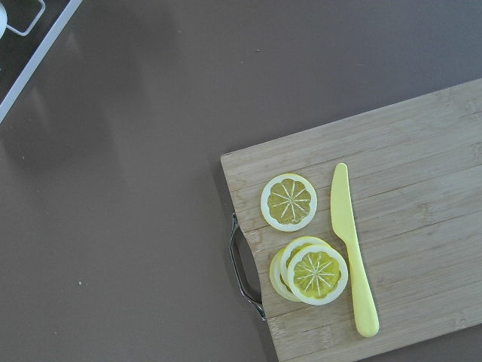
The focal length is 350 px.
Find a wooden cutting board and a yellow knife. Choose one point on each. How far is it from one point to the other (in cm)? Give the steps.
Wooden cutting board: at (410, 152), depth ≈ 36.3 cm
Yellow knife: at (340, 201), depth ≈ 35.7 cm
Difference in the image plane ≈ 9.0 cm
Depth difference = 36.3 - 35.7 = 0.6 cm
Straight-line distance = √(difference in the image plane² + depth difference²) = √(9.0² + 0.6²) = 9.0 cm
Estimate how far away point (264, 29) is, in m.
0.391
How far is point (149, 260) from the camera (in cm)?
37.6
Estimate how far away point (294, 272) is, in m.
0.341
